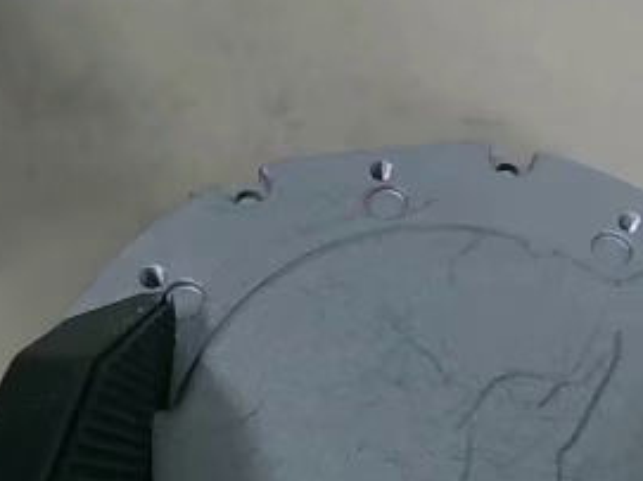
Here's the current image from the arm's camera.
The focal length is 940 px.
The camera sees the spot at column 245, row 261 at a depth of 104 mm.
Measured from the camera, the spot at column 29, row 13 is 169 mm away.
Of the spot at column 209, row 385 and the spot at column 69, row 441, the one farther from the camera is the spot at column 209, row 385.
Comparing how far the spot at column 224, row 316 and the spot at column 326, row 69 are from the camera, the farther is the spot at column 326, row 69.
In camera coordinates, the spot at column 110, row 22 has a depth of 169 mm.
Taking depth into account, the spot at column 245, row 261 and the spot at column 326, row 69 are 71 mm apart.
